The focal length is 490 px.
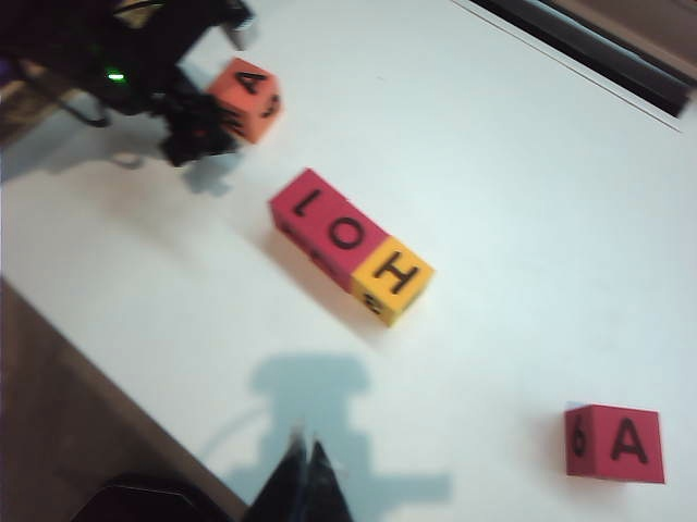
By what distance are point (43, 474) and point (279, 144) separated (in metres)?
1.003

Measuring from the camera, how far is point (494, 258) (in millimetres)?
470

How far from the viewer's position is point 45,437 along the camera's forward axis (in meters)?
1.096

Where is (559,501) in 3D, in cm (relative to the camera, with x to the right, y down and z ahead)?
(16.1, 19.1, 39.2)

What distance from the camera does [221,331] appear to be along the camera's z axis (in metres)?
0.435

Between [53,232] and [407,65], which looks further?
[407,65]

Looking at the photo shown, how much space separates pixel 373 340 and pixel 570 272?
19.8cm

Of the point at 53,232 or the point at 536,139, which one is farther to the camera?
the point at 536,139

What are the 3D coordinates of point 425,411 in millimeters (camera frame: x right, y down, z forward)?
(59, 127, 414)

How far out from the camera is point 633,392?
426mm

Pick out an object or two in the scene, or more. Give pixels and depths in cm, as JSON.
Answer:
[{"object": "yellow block", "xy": [392, 278], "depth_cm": 38.8}]

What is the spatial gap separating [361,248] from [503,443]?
0.649 ft

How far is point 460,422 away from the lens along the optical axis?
41.2cm

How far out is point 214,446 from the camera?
0.399m

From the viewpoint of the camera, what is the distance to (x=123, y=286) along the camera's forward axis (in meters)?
0.448

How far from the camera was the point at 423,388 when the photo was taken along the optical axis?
0.422 meters

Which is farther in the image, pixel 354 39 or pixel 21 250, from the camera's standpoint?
pixel 354 39

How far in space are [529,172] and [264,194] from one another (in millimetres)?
271
